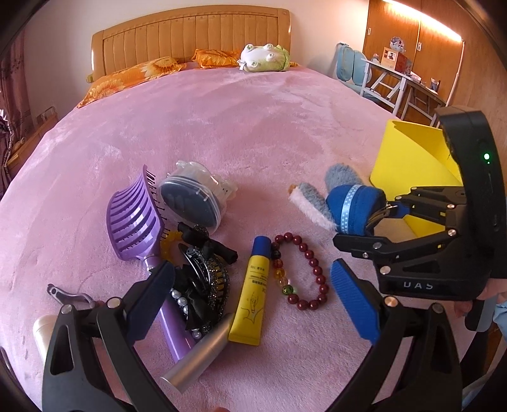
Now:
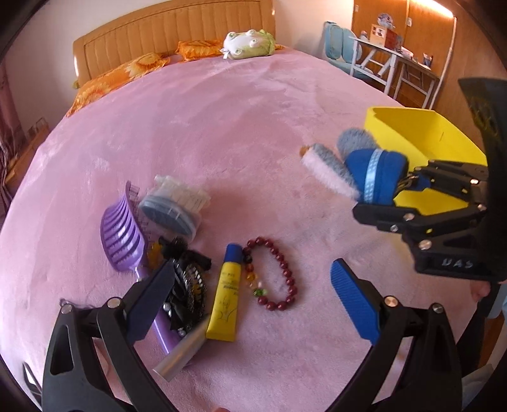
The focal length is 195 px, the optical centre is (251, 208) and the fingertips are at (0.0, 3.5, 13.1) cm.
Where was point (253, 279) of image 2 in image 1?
[283, 276]
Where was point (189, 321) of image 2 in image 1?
[207, 321]
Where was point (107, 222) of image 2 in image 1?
[116, 205]
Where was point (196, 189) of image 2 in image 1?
[221, 180]
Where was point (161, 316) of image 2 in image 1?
[173, 315]
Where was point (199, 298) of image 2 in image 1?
[221, 295]
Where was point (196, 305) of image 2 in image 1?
[216, 302]
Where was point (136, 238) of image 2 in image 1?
[150, 222]
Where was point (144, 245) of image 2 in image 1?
[160, 230]
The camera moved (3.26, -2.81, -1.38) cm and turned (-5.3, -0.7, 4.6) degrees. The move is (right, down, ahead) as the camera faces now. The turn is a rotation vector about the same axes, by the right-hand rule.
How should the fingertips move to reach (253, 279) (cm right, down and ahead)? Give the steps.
Same point in image 1: (283, 276)
Lens distortion: small
Without the rotation = (283, 276) rotated by (5.3, 0.7, -4.6) degrees = (289, 254)
Parallax in x = 289 - 253 = 36 px
Pixels from centre = 289 - 251 = 38 px
Depth = (focal length * move right - pixels from centre * move ahead) / parallax = (195 * 3.26 - 38 * (-1.38)) / 36 = (635.7 - (-52.44)) / 36 = 688.14 / 36 = 19.1 cm
Right of the camera ~ 0.2 cm
Down from the camera ~ 7.4 cm
From the fingertips = (right, down, depth) - fingertips = (0.2, 7.4, 19.1) - (0.0, 3.5, 13.1) = (0.2, 3.9, 6.0) cm
Between the fingers? no
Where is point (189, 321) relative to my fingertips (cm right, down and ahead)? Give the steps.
Same point in image 1: (207, 321)
Lens distortion: too large to triangulate
Estimated depth ~ 15.4 cm
Right of the camera ~ -5.9 cm
Down from the camera ~ 10.7 cm
From the fingertips = (right, down, depth) - fingertips = (-5.9, 10.7, 15.4) - (0.0, 3.5, 13.1) = (-5.9, 7.2, 2.3) cm
Between the fingers? no
